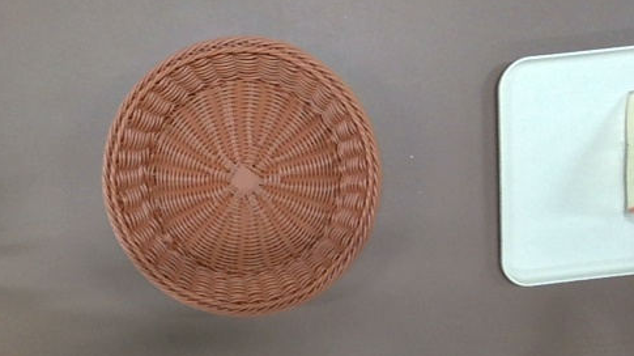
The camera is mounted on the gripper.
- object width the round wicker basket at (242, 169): 11 inches
